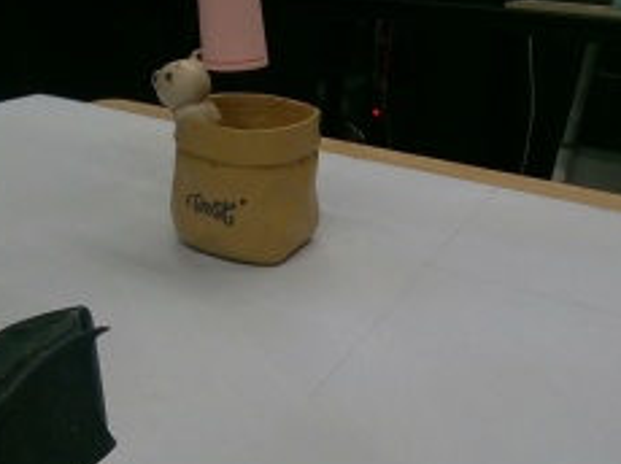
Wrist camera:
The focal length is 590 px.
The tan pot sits 30.6 centimeters from the camera.
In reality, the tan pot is 7.6 centimeters wide.
